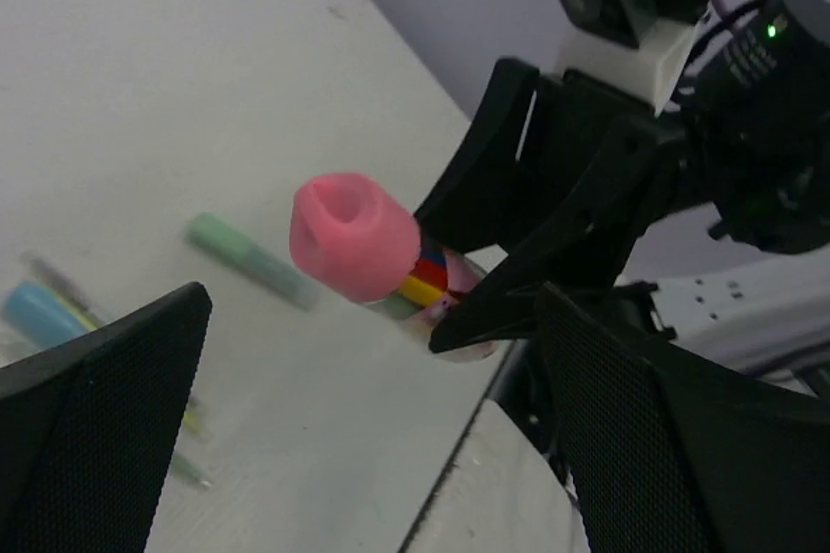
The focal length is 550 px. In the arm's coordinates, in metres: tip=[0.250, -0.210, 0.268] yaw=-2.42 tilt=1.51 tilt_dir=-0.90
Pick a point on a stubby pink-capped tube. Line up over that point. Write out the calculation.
Stubby pink-capped tube: pixel (356, 240)
Where the gripper would land: (119, 490)
Gap right in the picture ≈ 0.005 m
Gap up in the picture ≈ 0.037 m
Picture right, in the arm's axes = (cos(yaw), sin(yaw)) = (cos(-2.42), sin(-2.42)) = (-0.751, -0.661)
Picture up, in the arm's axes = (-sin(yaw), cos(yaw)) = (0.661, -0.751)
Move = gap right × picture right + gap up × picture up = 0.005 × (-0.751, -0.661) + 0.037 × (0.661, -0.751) = (0.021, -0.031) m
Target = tip + move = (0.250, -0.210) + (0.021, -0.031) = (0.271, -0.241) m
Length of the move = √(0.021² + (-0.031)²) = 0.037 m
Lined up already (within 0.02 m)? 0.037 ≥ 0.02, so no
